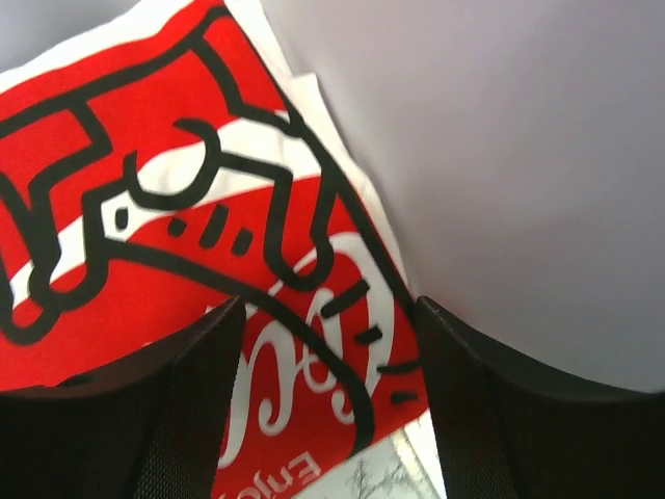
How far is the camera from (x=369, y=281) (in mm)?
160

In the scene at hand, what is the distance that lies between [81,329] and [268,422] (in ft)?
0.254

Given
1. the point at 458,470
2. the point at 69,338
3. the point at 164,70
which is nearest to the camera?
the point at 458,470

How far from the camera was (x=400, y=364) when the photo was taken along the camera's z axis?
0.161 m

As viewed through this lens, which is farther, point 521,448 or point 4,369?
point 4,369

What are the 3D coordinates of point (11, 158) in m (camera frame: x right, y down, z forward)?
(-0.128, -0.038, 0.161)

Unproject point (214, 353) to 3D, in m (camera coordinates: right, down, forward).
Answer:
(-0.033, 0.028, 0.114)

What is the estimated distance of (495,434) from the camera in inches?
3.05

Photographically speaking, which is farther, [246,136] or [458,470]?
[246,136]

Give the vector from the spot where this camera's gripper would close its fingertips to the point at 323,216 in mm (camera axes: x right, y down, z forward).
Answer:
(-2, -34, 14)

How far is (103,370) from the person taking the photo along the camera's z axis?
8.3 cm

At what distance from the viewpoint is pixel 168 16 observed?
177 millimetres

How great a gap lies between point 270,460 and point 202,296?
0.065m

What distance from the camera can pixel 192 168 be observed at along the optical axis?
16.2 centimetres

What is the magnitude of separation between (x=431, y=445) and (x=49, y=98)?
24.0 centimetres

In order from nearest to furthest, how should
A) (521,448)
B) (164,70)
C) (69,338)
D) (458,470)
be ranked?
(521,448) < (458,470) < (69,338) < (164,70)

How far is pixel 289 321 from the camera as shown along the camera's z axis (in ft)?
0.511

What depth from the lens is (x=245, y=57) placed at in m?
0.171

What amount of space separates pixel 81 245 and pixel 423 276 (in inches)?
5.24

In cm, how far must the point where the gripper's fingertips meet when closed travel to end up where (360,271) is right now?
2.0

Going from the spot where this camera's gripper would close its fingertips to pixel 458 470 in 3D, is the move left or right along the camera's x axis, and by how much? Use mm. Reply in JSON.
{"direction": "right", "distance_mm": 33}

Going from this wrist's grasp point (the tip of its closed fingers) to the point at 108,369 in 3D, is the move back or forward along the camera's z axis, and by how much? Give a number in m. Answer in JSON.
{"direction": "back", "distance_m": 0.065}

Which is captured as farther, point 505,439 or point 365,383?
point 365,383

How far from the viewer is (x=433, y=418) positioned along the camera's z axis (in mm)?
125

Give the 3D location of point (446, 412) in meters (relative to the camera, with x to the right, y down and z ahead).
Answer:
(0.031, 0.043, 0.112)

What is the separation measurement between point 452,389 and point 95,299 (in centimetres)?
13.0

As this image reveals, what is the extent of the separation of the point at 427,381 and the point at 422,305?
0.084 feet
